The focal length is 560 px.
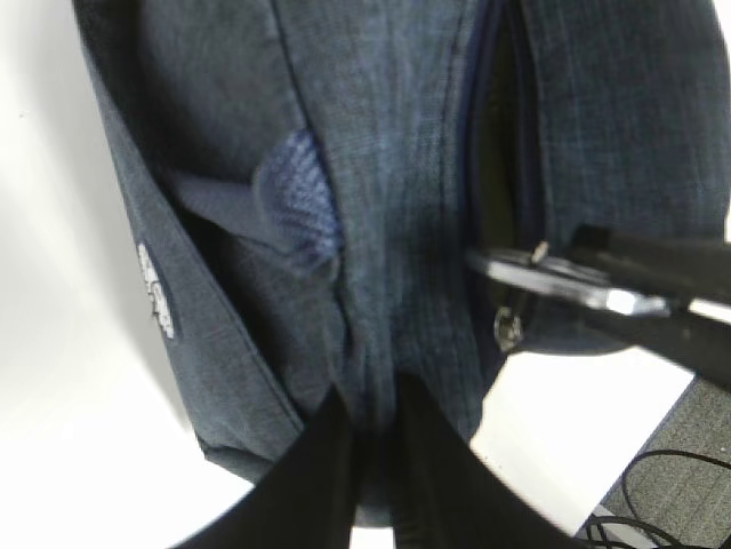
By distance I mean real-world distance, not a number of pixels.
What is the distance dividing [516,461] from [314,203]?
0.901 ft

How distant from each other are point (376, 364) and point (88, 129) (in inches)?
9.06

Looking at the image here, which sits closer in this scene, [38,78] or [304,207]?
[304,207]

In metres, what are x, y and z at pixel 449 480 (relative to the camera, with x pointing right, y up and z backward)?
(0.012, -0.031, -0.078)

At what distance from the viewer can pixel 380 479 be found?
0.334ft

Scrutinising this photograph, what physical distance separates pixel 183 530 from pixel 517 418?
0.192m

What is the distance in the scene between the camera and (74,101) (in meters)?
0.275

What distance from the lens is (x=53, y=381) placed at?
25.5 cm

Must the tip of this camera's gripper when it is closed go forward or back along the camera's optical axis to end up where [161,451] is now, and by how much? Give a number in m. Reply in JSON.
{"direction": "forward", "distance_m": 0.146}

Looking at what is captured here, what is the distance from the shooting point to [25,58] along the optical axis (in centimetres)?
27.0

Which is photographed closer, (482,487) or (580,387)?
(482,487)

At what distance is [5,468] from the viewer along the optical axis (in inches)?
9.58

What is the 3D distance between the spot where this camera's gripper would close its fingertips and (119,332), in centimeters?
18.8

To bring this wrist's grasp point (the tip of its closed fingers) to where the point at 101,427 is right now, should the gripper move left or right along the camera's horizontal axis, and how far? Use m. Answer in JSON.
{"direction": "left", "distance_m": 0.123}

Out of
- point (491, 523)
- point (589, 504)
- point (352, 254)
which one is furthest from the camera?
point (589, 504)

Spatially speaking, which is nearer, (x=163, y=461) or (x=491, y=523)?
(x=491, y=523)

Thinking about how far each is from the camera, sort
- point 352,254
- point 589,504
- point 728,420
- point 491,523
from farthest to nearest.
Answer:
point 728,420, point 589,504, point 352,254, point 491,523

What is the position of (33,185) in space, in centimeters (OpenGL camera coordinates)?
(-15.4, 3.3, -26.3)

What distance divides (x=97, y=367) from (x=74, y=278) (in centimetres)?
4.3

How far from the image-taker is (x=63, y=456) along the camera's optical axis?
252 mm

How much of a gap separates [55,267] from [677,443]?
4.783 ft

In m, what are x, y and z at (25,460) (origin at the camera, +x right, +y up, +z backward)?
(-0.148, -0.089, -0.247)

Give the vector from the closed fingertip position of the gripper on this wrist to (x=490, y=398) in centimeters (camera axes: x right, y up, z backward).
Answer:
(7.1, -5.2, -21.1)

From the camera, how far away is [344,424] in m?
0.094

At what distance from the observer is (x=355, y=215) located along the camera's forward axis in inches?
4.37

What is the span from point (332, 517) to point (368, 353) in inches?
1.67

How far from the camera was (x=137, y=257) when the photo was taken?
0.275 m
